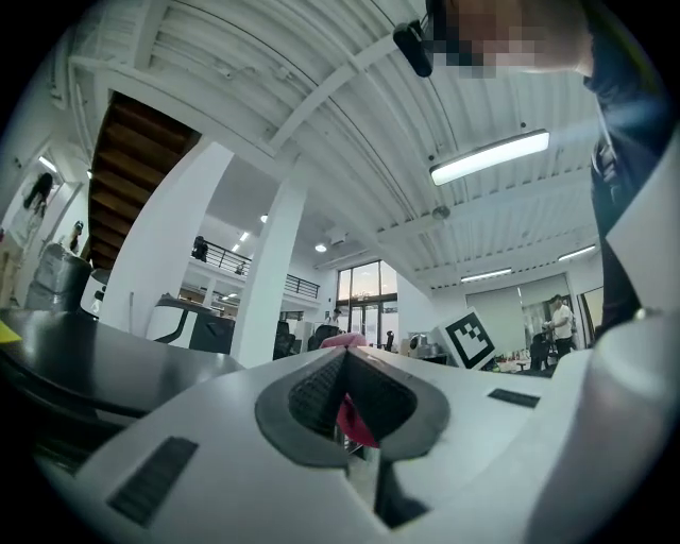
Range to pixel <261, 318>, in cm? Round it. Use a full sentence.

The estimated depth of pixel <261, 318> from the camera is 91 cm.

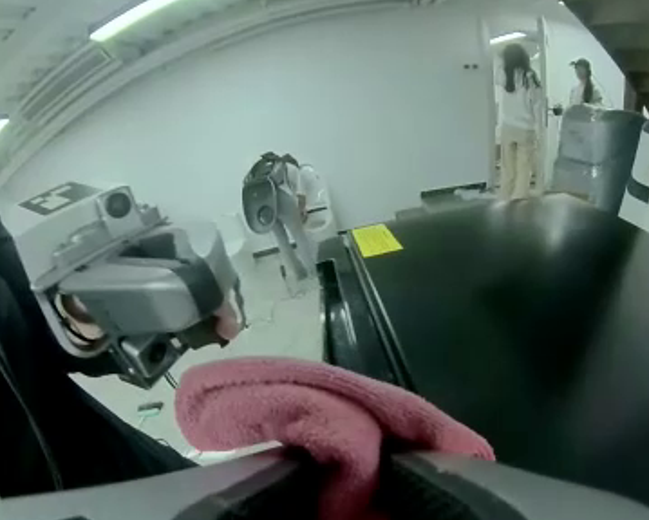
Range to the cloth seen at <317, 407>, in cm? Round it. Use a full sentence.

The estimated depth of the cloth seen at <317, 407> from the camera is 9 cm.

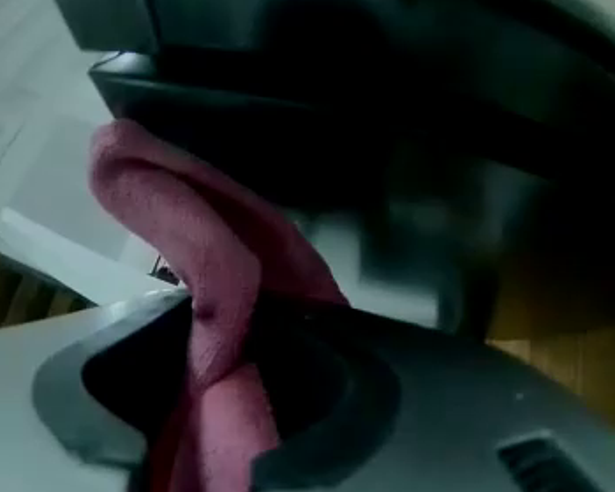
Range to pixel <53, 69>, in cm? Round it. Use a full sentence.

The estimated depth of pixel <53, 69> from the camera is 87 cm.

